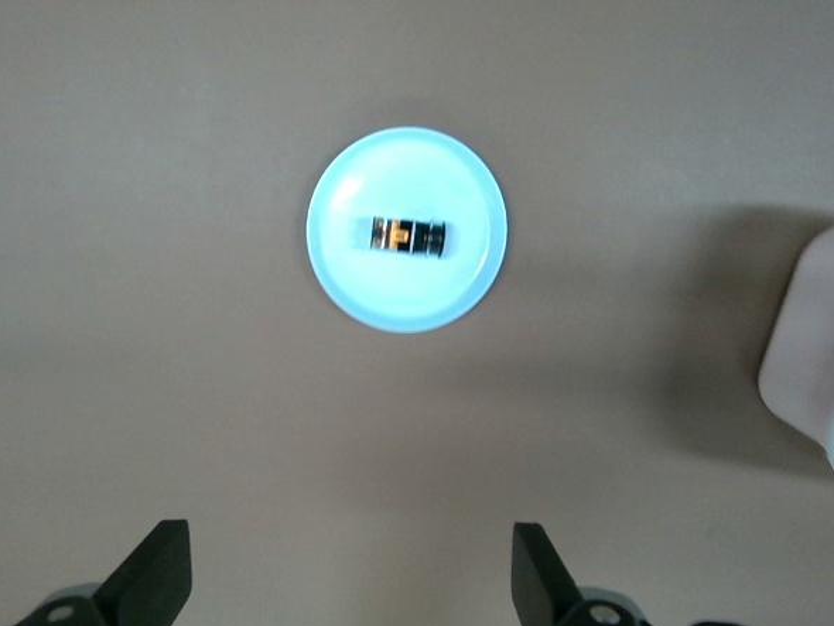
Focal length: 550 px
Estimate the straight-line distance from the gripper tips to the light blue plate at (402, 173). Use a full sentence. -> The Euclidean distance from the gripper fingertips to the light blue plate at (402, 173) is 16.1 in.
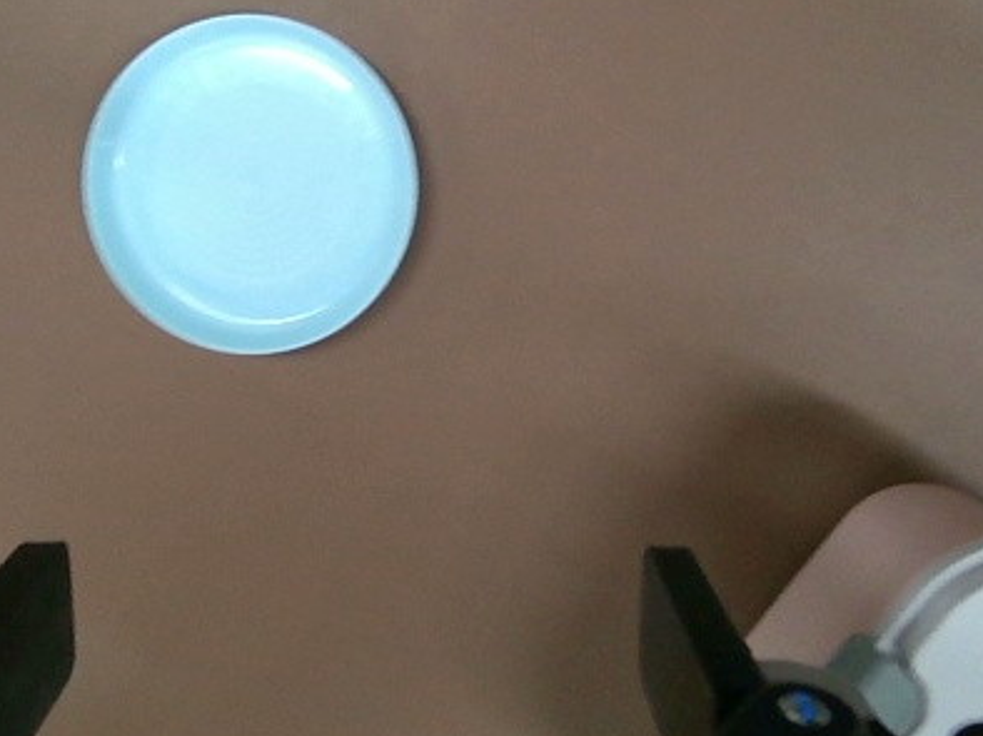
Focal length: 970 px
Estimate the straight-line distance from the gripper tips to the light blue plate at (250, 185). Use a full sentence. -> The Euclidean distance from the gripper fingertips to the light blue plate at (250, 185) is 15.6 in.
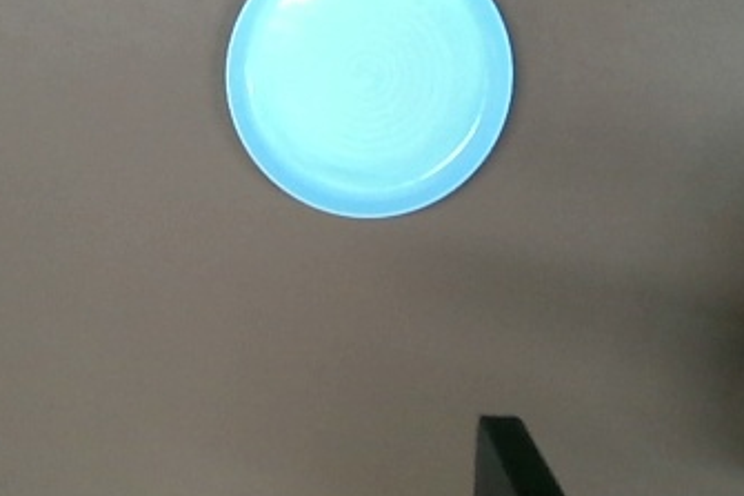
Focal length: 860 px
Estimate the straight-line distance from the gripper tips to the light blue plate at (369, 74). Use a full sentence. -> The Euclidean distance from the gripper fingertips to the light blue plate at (369, 74) is 16.9 in.
